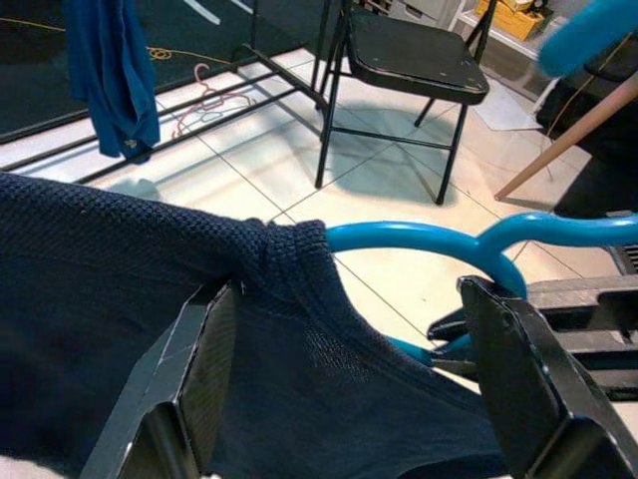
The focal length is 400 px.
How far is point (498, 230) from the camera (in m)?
0.102
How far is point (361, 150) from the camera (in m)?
1.283
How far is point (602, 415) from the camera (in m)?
0.064
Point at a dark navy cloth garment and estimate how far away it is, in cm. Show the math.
Pixel: (110, 62)
Edge pixels: (71, 81), (152, 73)
Apparent size = √((152 - 71)² + (81 - 73)²) = 81 px
Physical size ≈ 16.0 cm
Depth = focal length · physical size / apparent size = 400 · 16.0 / 81 = 79.0 cm
